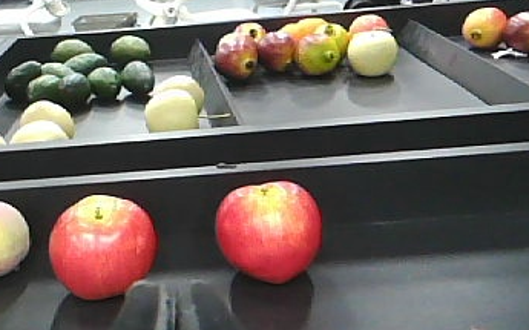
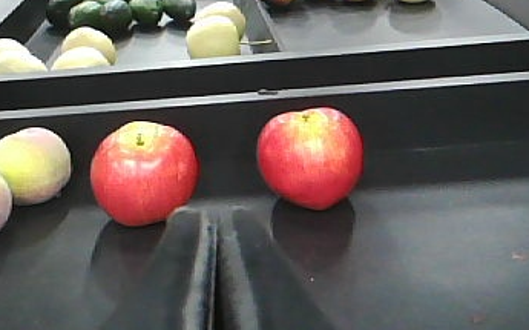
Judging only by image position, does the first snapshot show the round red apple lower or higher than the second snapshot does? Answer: lower
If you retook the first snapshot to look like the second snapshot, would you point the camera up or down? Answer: down
